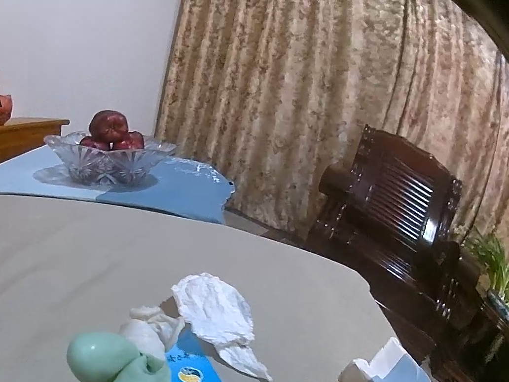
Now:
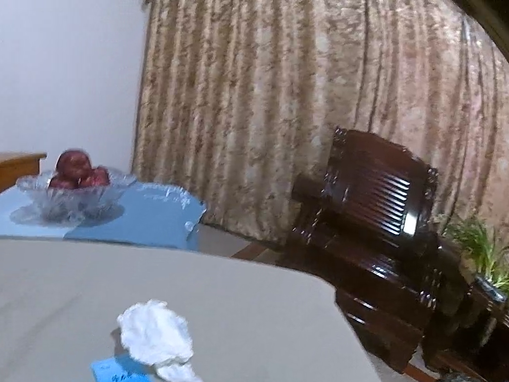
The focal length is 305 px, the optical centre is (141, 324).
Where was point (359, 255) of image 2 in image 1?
[379, 255]
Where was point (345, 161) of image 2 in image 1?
[372, 160]
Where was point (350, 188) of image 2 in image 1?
[374, 187]
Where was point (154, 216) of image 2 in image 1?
[189, 189]
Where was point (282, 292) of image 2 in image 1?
[327, 282]
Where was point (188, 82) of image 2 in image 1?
[217, 63]
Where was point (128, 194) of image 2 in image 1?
[160, 165]
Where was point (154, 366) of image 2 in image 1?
[216, 347]
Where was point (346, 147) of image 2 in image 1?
[373, 146]
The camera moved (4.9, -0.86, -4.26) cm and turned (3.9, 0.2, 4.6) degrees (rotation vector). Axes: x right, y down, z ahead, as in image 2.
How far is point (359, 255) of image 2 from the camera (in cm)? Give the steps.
Same point in image 1: (379, 255)
Lens distortion: too large to triangulate
Depth ≈ 110.3 cm
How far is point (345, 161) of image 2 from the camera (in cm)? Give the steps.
Same point in image 1: (372, 160)
Lens distortion: too large to triangulate
Depth ≈ 126.3 cm
